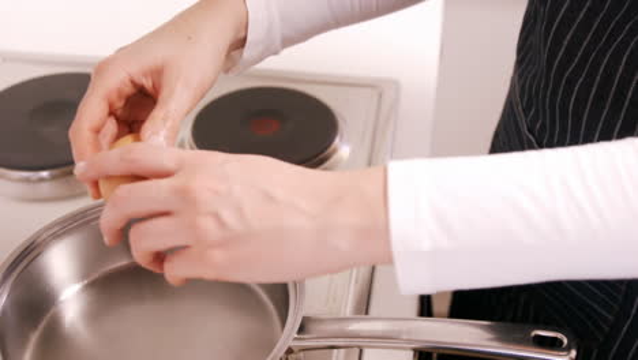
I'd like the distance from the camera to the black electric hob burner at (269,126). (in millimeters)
951 mm
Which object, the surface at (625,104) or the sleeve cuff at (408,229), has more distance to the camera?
the surface at (625,104)
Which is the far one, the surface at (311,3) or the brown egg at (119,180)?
the surface at (311,3)
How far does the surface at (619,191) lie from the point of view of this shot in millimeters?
635 mm
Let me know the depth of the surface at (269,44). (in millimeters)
915 mm
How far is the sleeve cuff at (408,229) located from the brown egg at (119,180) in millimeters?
225 mm
